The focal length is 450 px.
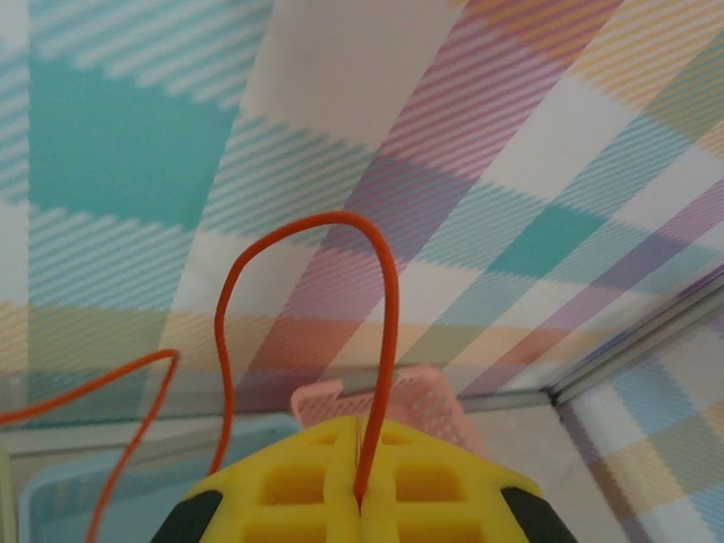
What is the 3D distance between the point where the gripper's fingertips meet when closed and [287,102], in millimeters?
188

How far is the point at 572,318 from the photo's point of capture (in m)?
0.576

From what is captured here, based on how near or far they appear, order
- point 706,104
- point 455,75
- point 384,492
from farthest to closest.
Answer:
point 706,104, point 455,75, point 384,492

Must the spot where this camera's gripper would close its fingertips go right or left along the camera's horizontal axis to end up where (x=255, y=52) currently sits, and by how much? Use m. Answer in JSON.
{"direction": "left", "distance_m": 0.048}

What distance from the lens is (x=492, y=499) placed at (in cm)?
6.1

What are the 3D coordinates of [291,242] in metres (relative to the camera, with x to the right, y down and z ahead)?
(-0.045, -0.021, 0.313)

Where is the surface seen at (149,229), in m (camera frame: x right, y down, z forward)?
(-0.124, -0.027, 0.267)

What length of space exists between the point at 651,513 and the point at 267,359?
0.656 meters

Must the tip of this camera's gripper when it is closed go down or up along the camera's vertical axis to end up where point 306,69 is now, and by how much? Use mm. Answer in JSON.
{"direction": "up", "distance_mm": 136}

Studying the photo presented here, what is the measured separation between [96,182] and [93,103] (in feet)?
0.152

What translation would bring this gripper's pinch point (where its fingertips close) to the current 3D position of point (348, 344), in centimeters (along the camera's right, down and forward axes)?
(-0.7, 3.7, 35.9)

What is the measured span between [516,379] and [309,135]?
1.928 feet

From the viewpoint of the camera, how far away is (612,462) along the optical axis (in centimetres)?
72.6

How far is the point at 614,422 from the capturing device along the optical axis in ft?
2.390

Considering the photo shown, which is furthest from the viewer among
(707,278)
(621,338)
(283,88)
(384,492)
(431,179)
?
(621,338)

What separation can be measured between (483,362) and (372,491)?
1.878 ft

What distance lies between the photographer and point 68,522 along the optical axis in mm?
346

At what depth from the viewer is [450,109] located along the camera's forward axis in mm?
263

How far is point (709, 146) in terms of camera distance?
0.367m

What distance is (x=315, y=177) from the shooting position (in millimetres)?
273

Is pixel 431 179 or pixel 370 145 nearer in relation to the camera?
pixel 370 145

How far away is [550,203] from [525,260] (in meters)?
0.076

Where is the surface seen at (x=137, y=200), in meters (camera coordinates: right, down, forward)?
(-0.123, -0.041, 0.250)

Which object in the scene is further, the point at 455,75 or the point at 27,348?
the point at 27,348

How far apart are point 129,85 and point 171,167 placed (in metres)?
0.048

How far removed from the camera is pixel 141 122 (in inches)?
8.51
